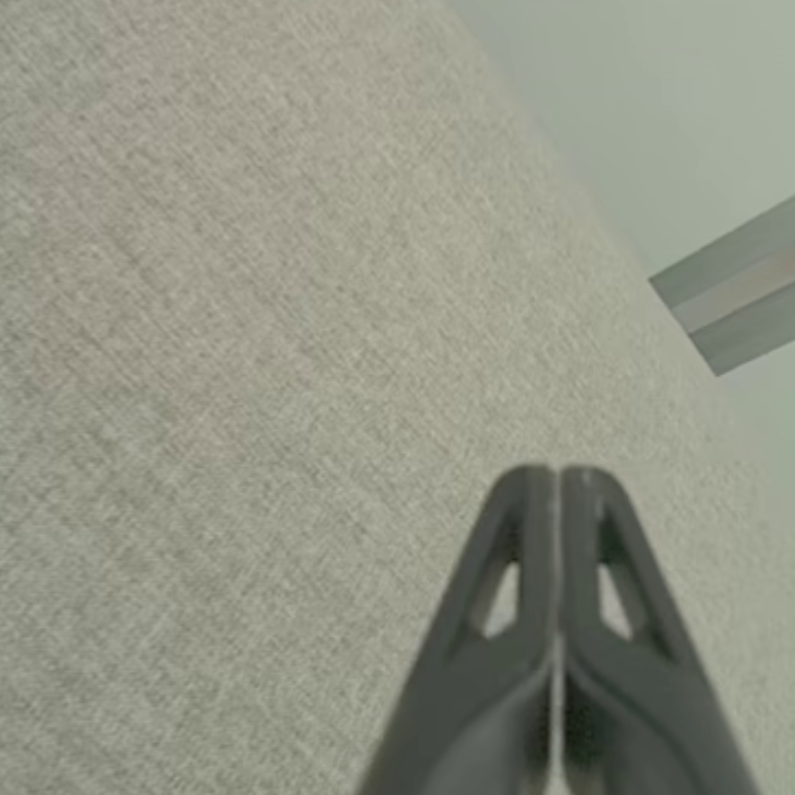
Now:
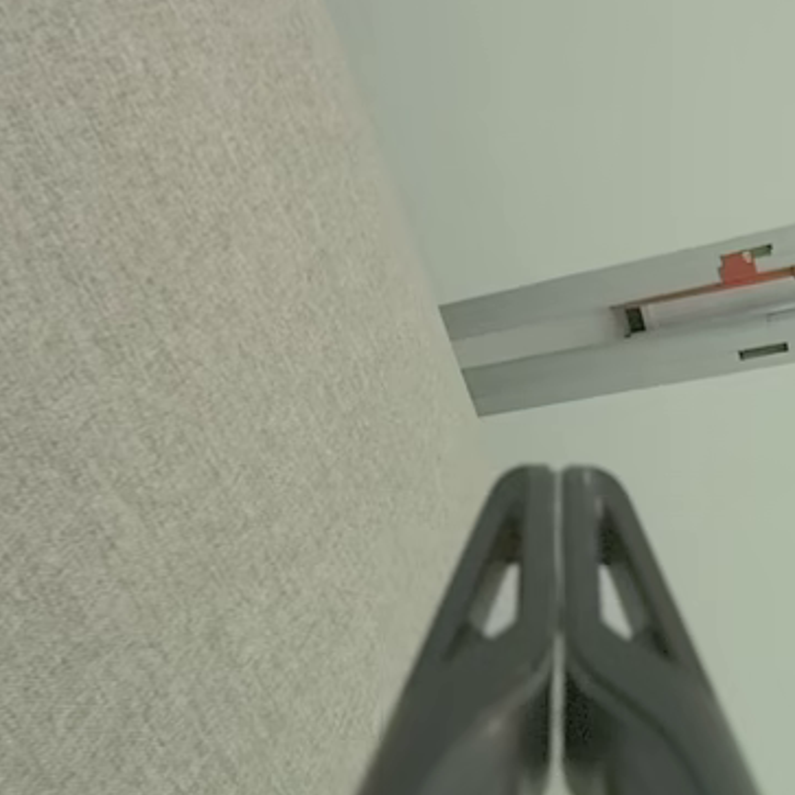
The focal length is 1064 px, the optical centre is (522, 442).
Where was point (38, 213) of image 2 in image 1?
[222, 248]
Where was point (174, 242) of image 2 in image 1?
[353, 249]
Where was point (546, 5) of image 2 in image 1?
out of view
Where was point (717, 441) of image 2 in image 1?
out of view
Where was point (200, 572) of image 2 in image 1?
[453, 545]
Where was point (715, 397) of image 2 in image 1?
out of view
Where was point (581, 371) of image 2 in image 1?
out of view
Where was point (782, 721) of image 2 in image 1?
out of view
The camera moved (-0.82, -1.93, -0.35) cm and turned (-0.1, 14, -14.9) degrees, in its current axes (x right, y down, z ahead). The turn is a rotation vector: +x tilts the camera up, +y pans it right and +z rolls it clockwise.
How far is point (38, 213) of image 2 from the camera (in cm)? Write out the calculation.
Same point in image 1: (222, 248)
Lens distortion: small
Corrected for the turn = (222, 248) rotated by (0.1, -14, 14.9) degrees = (-13, 113)
Parallax in y = 113 - 213 = -100 px
Pixels from centre = 113 - 442 = -329 px
Depth = (focal length * move down - pixels from centre * move ahead) / parallax = (1064 * (-1.93) - (-329) * (-0.35)) / (-100) = (-2053.52 - 115.15) / (-100) = -2168.67 / (-100) = 21.7 cm
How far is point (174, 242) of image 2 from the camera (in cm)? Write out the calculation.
Same point in image 1: (353, 249)
Lens distortion: small
Corrected for the turn = (353, 249) rotated by (0.1, -14, 14.9) degrees = (134, 160)
Parallax in y = 160 - 242 = -82 px
Pixels from centre = 160 - 442 = -282 px
Depth = (focal length * move down - pixels from centre * move ahead) / parallax = (1064 * (-1.93) - (-282) * (-0.35)) / (-82) = (-2053.52 - 98.7) / (-82) = -2152.22 / (-82) = 26.2 cm
